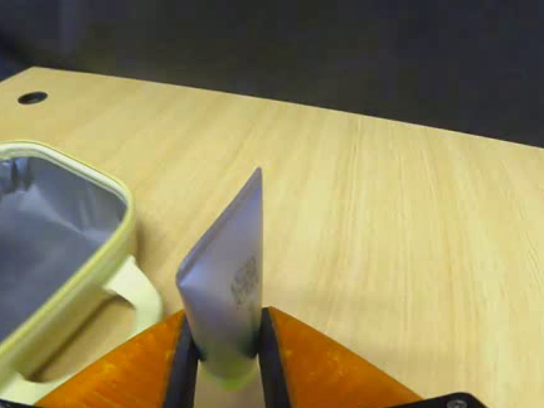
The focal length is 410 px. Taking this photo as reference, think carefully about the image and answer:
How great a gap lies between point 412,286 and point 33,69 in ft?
2.708

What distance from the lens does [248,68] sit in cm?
59.5

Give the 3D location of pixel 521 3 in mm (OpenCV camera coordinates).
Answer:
(347, -277, 397)

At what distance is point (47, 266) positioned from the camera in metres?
0.327

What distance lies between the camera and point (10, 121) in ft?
1.746

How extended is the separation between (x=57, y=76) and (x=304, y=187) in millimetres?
564

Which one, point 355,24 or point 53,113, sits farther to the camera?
point 53,113

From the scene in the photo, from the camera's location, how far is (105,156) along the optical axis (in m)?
0.481

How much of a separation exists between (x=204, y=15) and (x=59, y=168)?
0.347 metres

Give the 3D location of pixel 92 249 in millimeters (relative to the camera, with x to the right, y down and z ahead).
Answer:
(-166, 54, 353)

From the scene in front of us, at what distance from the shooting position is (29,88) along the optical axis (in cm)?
62.8

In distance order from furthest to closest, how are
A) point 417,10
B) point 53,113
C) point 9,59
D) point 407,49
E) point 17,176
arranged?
point 9,59
point 53,113
point 407,49
point 417,10
point 17,176

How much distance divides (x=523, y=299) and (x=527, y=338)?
51mm

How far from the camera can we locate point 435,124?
589mm

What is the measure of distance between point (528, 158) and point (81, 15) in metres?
0.798

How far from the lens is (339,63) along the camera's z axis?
551mm

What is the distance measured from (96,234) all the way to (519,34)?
595 mm

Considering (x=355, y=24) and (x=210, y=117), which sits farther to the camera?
(x=210, y=117)

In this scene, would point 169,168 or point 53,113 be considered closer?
point 169,168

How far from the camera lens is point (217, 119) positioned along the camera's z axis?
57.4cm

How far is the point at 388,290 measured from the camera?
349mm

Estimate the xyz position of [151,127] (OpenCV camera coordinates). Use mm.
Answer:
(-169, -120, 542)

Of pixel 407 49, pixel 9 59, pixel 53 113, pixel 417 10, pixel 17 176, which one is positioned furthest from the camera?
pixel 9 59
